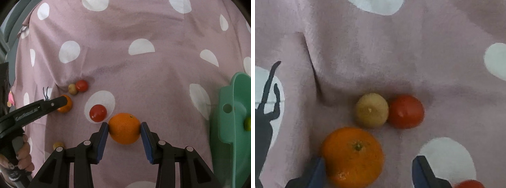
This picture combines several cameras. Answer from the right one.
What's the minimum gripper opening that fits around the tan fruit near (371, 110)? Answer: approximately 2.5 centimetres
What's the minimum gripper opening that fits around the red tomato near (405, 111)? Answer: approximately 2.8 centimetres
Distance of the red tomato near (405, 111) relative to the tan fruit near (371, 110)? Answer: approximately 2.6 centimetres
